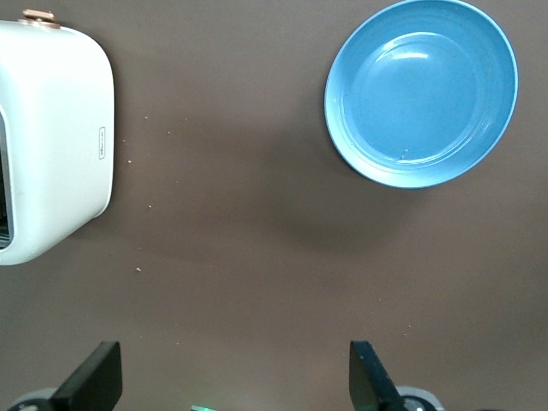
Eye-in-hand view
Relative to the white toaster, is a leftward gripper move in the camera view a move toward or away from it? toward
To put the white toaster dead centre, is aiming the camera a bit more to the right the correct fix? no
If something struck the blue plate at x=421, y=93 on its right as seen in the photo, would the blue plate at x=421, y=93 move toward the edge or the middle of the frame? the middle
